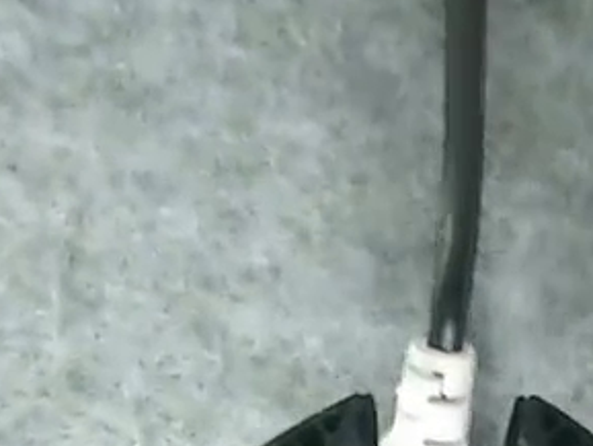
estimated 3D distance, the point at (224, 151) to the point at (448, 401): 5.0 centimeters
spatial distance the point at (3, 249) to the point at (165, 346): 2.9 centimeters
distance from the point at (384, 370) to the point at (195, 35): 5.9 centimeters
depth reading for the point at (224, 151): 14.3 centimeters
